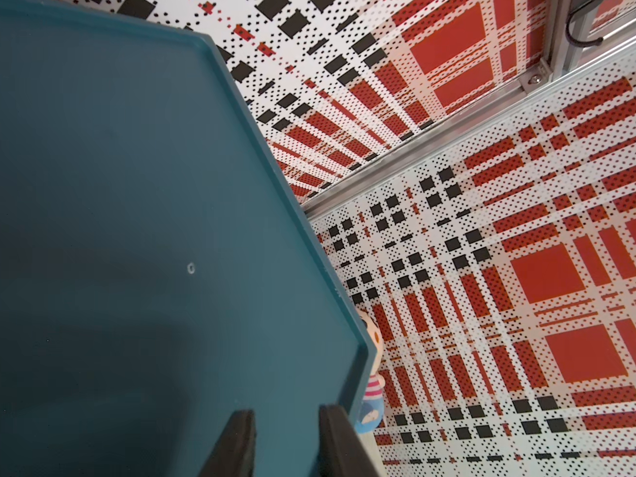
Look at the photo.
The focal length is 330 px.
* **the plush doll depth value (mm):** 475
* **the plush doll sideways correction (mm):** right: 132
